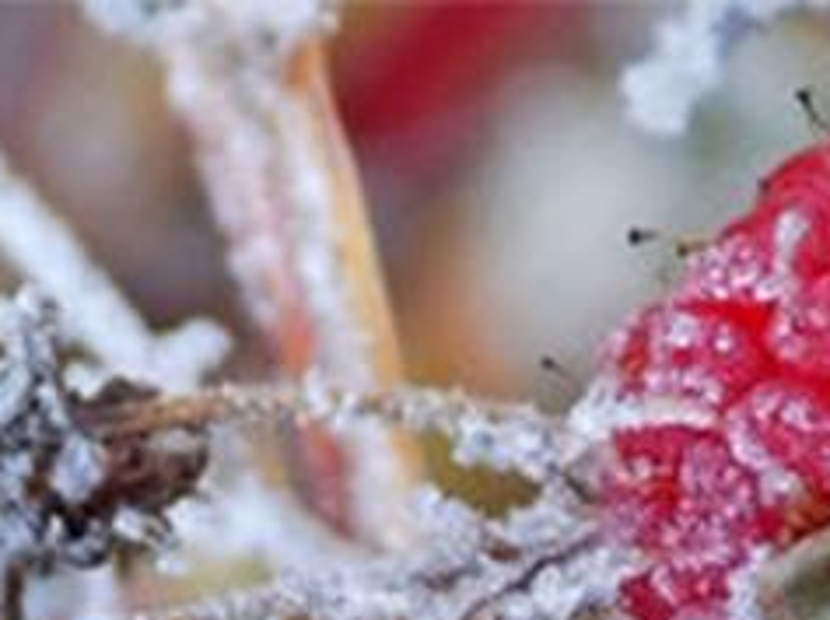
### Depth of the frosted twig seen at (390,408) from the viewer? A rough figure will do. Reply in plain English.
The frosted twig seen at (390,408) appears at a camera distance of 17 cm.

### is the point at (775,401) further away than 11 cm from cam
Yes.

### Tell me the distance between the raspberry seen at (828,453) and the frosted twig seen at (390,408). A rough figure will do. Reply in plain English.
The estimated distance from the frosted twig seen at (390,408) to the raspberry seen at (828,453) is 2 cm.

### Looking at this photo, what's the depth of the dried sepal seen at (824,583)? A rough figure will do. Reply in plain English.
The distance from the camera to the dried sepal seen at (824,583) is 15 cm.

